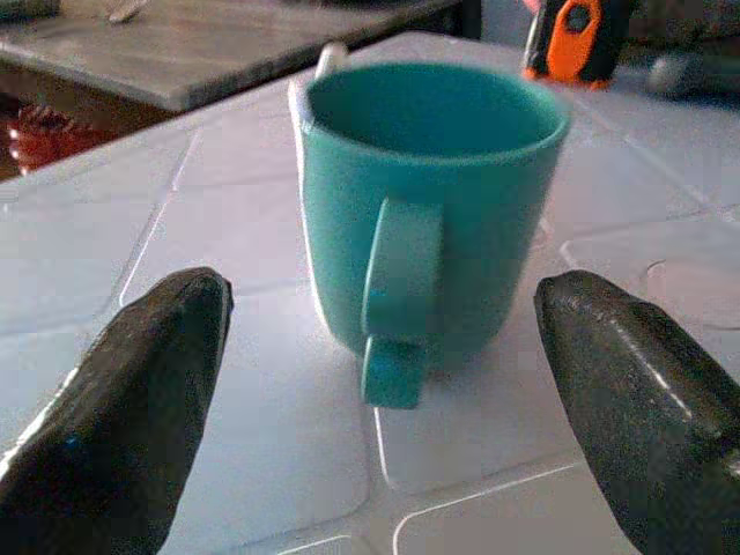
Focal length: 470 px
- Which lies at a shorter distance from the camera: pixel (93, 69) or the mug seen at (434, 208)?
- The mug seen at (434, 208)
- depth check: pixel (609, 317) beyond pixel (697, 165)? (Y/N)
- N
- Report the depth value at pixel (98, 259). Round it. Say it as you would aloud.
- Nine inches
- Figure out whether pixel (239, 259) or pixel (681, 532) is nearer the camera.
- Pixel (681, 532)
- How far off is pixel (467, 437) from whoever took this picture? Round it. Say it as you would aloud.
- Six inches
